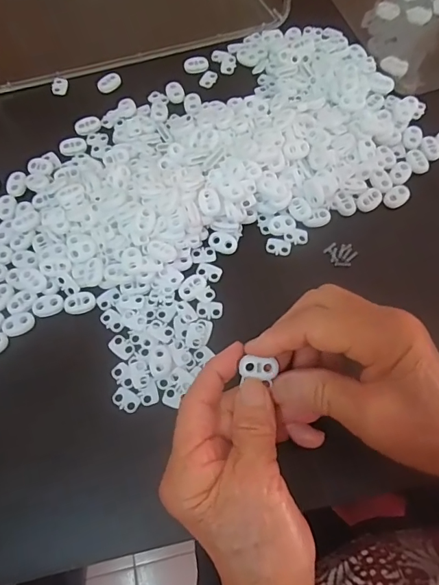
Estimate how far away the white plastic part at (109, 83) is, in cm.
40.8
